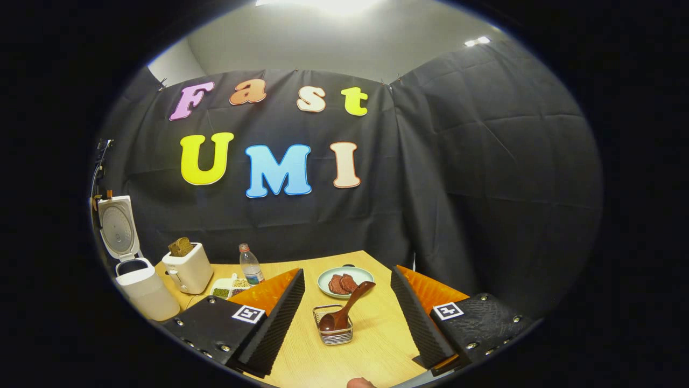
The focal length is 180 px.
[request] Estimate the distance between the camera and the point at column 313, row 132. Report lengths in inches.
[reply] 35.8
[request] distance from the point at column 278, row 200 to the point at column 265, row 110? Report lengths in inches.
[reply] 23.4
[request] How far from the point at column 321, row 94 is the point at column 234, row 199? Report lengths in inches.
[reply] 34.5
